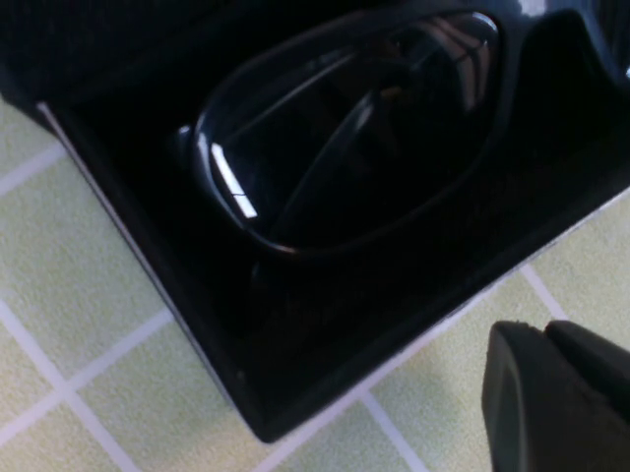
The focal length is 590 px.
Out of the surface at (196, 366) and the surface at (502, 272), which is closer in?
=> surface at (502, 272)
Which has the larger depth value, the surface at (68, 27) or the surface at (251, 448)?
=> surface at (251, 448)
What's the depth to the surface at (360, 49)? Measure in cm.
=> 10.6
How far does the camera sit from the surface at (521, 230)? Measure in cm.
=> 10.3
